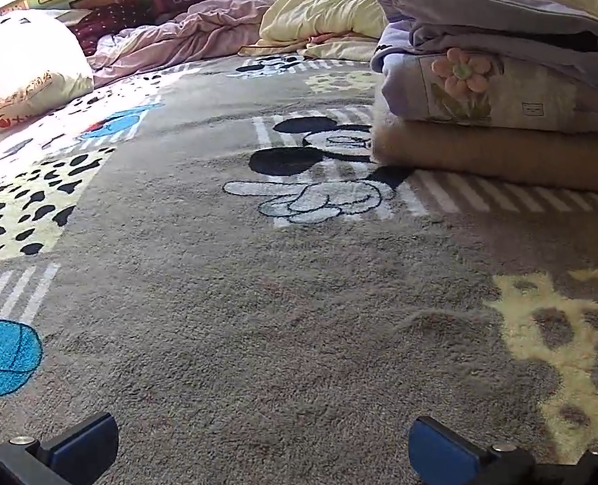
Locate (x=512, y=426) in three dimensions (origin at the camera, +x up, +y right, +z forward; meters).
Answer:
(-0.068, 0.085, 0.148)

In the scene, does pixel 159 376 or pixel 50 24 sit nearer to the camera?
pixel 159 376

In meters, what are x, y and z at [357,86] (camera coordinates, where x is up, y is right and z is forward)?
(0.223, 0.085, 0.604)

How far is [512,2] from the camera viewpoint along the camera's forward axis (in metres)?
0.263

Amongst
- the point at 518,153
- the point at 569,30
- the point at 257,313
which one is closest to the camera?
the point at 257,313

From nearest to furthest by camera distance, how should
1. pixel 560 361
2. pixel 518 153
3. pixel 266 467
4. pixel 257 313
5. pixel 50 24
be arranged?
1. pixel 266 467
2. pixel 560 361
3. pixel 257 313
4. pixel 518 153
5. pixel 50 24

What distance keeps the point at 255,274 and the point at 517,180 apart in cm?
22.7

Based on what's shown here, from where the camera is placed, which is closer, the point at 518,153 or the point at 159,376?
the point at 159,376

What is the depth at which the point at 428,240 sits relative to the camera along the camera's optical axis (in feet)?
0.871

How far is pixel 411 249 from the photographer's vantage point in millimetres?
260

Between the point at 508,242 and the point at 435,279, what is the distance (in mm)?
67

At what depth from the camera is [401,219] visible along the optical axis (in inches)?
11.47

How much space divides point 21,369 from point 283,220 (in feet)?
0.632

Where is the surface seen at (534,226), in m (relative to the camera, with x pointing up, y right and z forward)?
(0.016, 0.159, 0.272)

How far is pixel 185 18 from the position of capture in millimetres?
1267

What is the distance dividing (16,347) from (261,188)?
215mm

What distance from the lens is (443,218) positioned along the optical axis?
0.290 metres

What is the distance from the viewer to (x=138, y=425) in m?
0.169

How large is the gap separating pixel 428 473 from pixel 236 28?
1.255 m

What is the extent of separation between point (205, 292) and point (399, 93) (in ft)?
0.673

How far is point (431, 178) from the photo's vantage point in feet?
1.109

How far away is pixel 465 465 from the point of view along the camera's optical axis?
89 millimetres

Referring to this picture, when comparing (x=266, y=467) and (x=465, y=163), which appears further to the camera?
(x=465, y=163)
